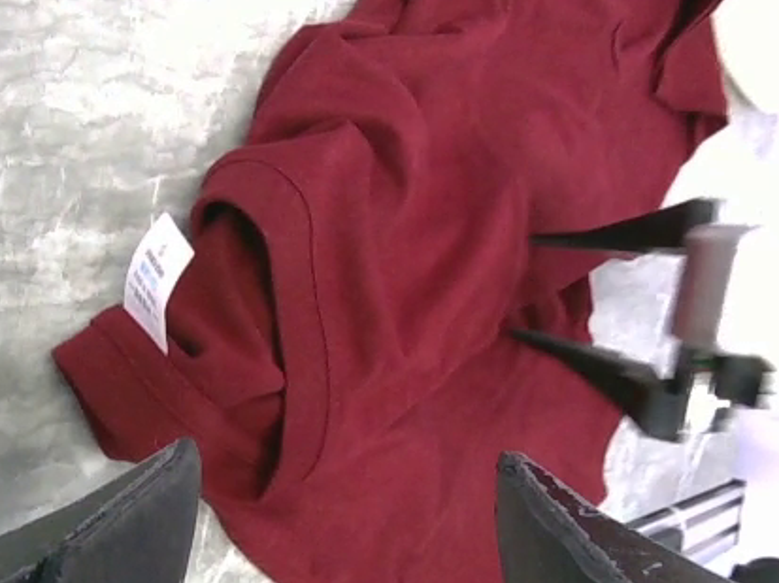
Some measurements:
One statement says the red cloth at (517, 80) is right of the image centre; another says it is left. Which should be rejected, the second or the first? the second
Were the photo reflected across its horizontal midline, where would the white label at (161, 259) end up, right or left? left
